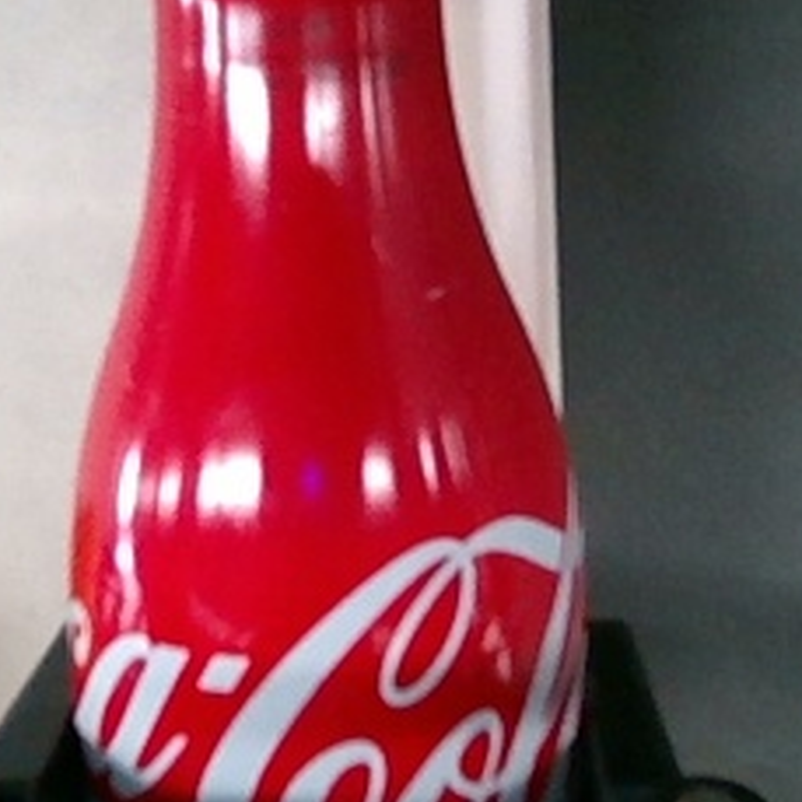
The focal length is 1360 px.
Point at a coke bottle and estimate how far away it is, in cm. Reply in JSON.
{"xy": [323, 527], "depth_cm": 10.7}
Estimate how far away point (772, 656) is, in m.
0.188
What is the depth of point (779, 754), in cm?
18.9
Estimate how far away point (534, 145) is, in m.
0.182
